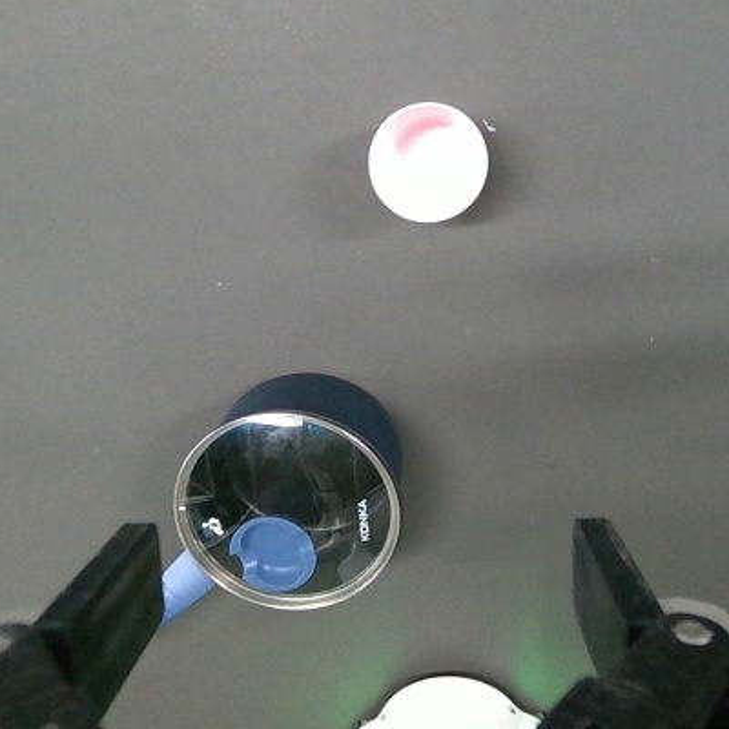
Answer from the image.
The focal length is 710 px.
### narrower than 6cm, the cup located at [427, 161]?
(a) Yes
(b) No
b

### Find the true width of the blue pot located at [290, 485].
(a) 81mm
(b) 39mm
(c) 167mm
c

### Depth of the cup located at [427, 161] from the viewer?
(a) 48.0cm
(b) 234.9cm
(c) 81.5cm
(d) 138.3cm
a

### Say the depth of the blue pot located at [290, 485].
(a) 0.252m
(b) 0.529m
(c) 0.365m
b

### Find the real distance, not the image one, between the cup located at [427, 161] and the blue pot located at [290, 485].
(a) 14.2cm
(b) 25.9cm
b

